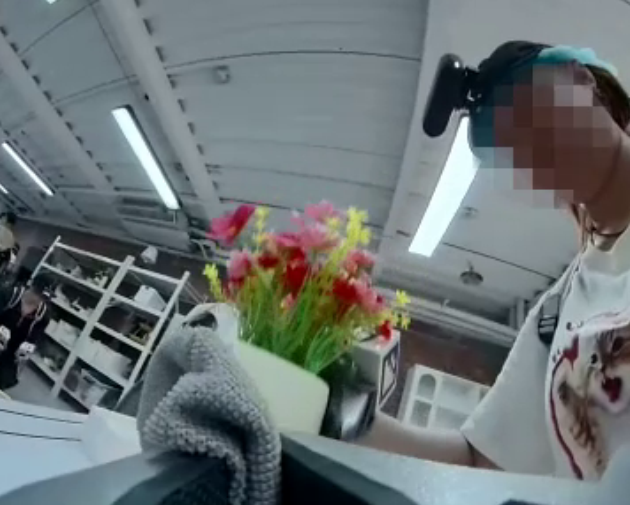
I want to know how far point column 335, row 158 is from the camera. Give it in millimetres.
2314 mm

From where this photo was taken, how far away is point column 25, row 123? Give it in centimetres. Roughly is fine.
248 cm

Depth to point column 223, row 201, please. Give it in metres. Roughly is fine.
3.18 m

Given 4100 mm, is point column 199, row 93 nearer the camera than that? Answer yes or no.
yes

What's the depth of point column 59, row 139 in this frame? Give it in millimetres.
2585 mm

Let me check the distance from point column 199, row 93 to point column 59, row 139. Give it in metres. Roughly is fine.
2.51 m

